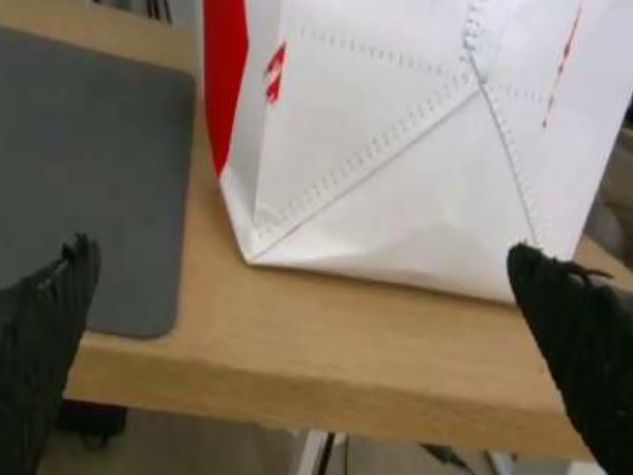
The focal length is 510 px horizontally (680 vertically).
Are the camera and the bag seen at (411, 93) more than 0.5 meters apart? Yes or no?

no

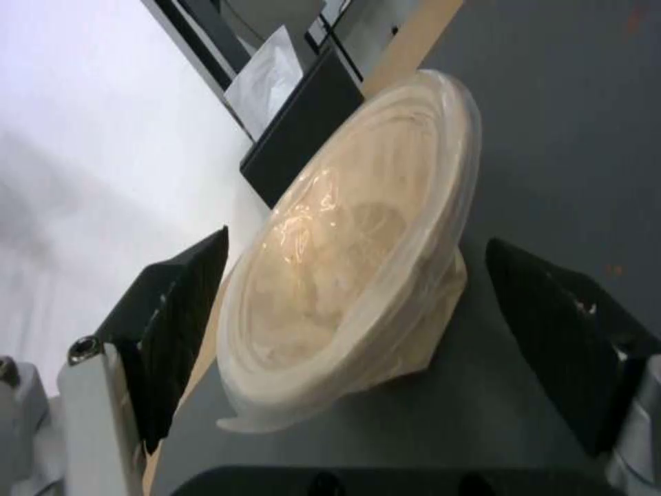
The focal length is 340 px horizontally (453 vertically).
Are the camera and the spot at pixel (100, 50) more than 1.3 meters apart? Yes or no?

no

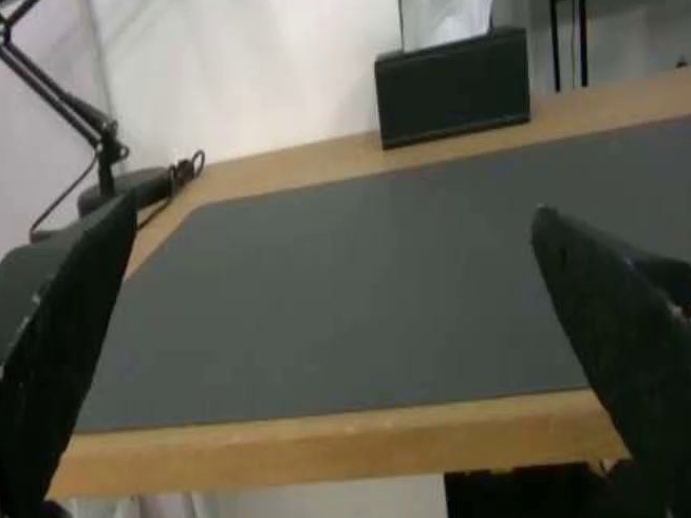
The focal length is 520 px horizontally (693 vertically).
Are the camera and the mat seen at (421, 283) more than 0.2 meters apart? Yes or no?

yes

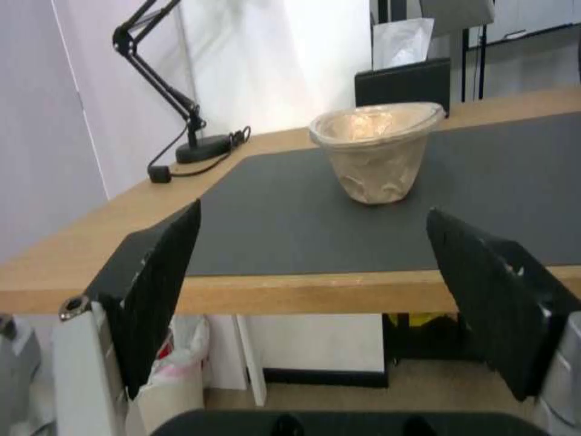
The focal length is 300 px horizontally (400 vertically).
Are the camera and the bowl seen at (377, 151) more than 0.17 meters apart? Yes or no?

yes

